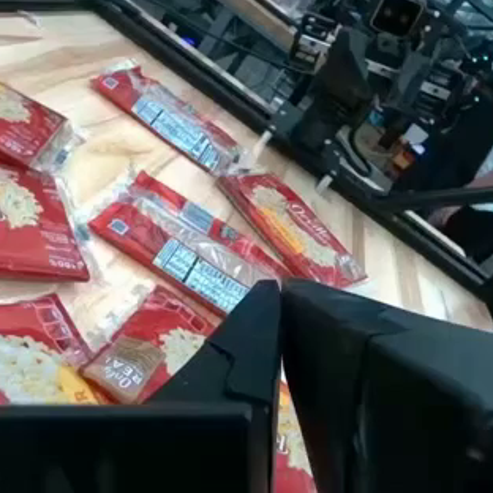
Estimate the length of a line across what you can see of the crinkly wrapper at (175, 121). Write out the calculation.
Actual size ≈ 17.8 cm
Edges: (108, 71), (231, 163)
Apparent size = √((231 - 108)² + (163 - 71)²) = 154 px
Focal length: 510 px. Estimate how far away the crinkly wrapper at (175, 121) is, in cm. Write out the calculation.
Depth = focal length · actual size / apparent size = 510 · 17.8 / 154 = 58.9 cm
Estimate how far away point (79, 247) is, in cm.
34.1
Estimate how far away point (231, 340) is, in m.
0.08
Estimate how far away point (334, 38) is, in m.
0.62
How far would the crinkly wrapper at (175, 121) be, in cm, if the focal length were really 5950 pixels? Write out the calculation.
Depth = focal length · actual size / apparent size = 5950 · 17.8 / 154 = 687.7 cm
